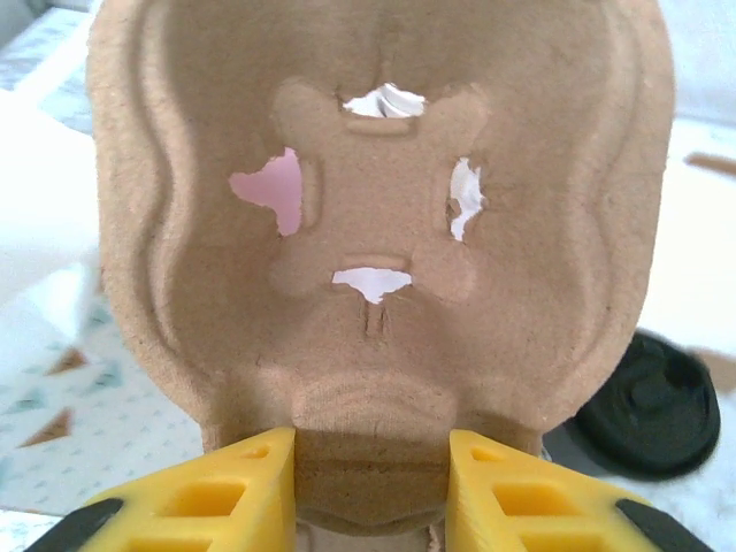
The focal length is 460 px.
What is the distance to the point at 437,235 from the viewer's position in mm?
116

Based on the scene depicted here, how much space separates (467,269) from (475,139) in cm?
3.2

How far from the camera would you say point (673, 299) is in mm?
369

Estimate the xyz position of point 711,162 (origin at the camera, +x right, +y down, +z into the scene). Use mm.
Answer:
(334, -114, 438)

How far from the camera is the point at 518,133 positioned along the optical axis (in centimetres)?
10.1

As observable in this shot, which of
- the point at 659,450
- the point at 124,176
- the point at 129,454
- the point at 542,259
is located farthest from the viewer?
the point at 659,450

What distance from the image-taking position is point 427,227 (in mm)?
115

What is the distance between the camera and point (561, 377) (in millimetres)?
94

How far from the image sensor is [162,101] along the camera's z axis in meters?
0.079

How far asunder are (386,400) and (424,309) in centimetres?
2.9

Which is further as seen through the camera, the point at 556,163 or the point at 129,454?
the point at 129,454

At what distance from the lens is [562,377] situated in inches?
3.68

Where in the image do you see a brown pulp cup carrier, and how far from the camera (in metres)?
(380, 219), 0.115 metres

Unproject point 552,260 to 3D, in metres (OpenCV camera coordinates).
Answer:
(0.039, -0.004, 0.097)

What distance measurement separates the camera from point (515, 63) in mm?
95

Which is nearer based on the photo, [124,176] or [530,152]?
[124,176]

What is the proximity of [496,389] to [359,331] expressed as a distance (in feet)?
0.106

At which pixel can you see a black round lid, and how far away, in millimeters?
[650, 403], 249 millimeters

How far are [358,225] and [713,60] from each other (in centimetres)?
59.5
